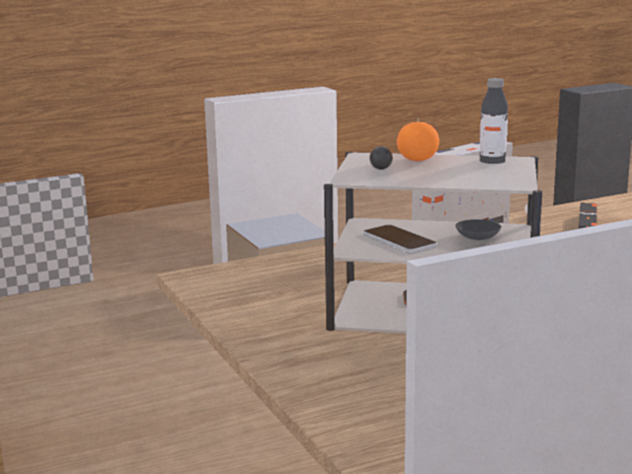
[request] how far is point (95,132) from the bottle located at (494,123) in real life
(a) 3.56 m
(b) 2.47 m
[reply] a
[request] Tell me the distance from the viewpoint to the bottle located at (494,123).
(a) 1.88 m
(b) 4.07 m
(c) 8.79 m
[reply] a
[request] Say the depth of the ball located at (380,157).
(a) 1.85 m
(b) 1.11 m
(c) 3.10 m
[reply] a
[request] Which one is farther, camera-wise: point (631,38) or the phone located at (400,238)?
(a) the phone located at (400,238)
(b) point (631,38)
[reply] b
[request] Quick check: how far is the phone located at (400,238) from point (631,38)?
(a) 5.58 m
(b) 12.16 m
[reply] a
[request] Depth reading at the bowl located at (478,228)?
(a) 1.21 m
(b) 3.14 m
(c) 0.76 m
(d) 1.95 m
[reply] d
[request] So which is further, point (430,222) or point (95,132)?
(a) point (95,132)
(b) point (430,222)
[reply] a
[request] Distance of the bowl located at (478,228) relative to point (333,318)?
(a) 0.35 m
(b) 0.05 m
(c) 0.19 m
(d) 0.10 m
[reply] a
